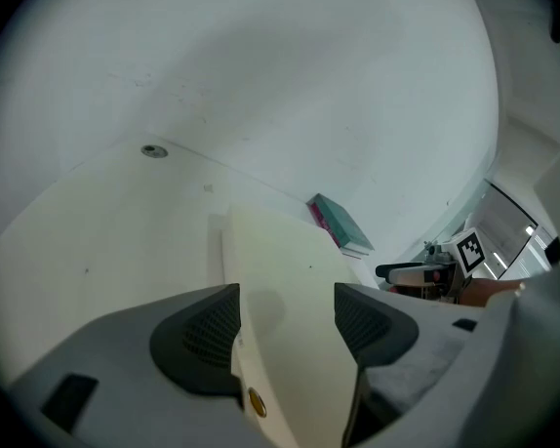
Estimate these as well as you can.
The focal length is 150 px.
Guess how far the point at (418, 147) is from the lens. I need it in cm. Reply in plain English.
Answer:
The point at (418, 147) sits 47 cm from the camera.
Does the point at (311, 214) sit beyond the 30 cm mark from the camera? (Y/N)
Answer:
Y
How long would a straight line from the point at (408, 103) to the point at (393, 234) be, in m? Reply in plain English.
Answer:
The vector from the point at (408, 103) to the point at (393, 234) has a length of 0.89 m.
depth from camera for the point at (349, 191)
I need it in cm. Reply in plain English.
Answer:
Seen from the camera, the point at (349, 191) lies at a depth of 59 cm.
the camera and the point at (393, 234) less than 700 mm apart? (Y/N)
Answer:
N
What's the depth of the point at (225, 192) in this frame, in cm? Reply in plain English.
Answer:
Seen from the camera, the point at (225, 192) lies at a depth of 34 cm.
